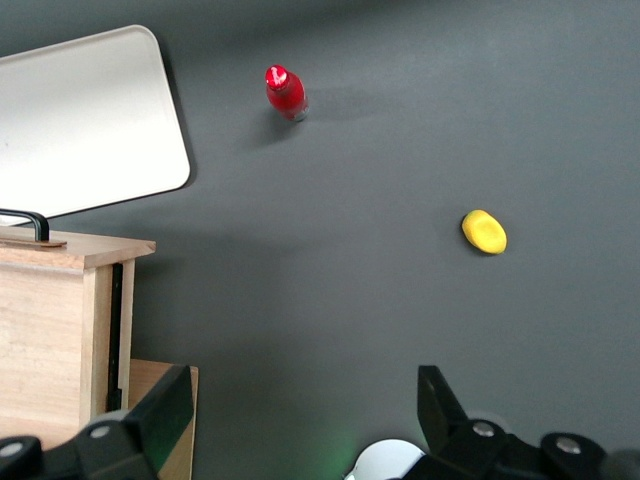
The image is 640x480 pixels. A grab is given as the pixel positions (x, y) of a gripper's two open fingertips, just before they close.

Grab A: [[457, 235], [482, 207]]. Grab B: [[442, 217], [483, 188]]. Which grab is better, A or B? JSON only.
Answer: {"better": "A", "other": "misses"}

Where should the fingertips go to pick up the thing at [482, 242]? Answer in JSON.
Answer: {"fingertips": [[466, 247], [496, 217]]}

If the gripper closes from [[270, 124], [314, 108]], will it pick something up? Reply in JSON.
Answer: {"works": false, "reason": "misses"}

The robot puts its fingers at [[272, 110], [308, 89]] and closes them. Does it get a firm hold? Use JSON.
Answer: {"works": false, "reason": "slips"}

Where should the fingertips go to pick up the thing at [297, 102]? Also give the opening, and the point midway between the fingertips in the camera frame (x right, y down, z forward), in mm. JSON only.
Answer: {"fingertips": [[264, 96], [301, 75]], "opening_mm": 54, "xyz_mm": [-54, -198, 492]}

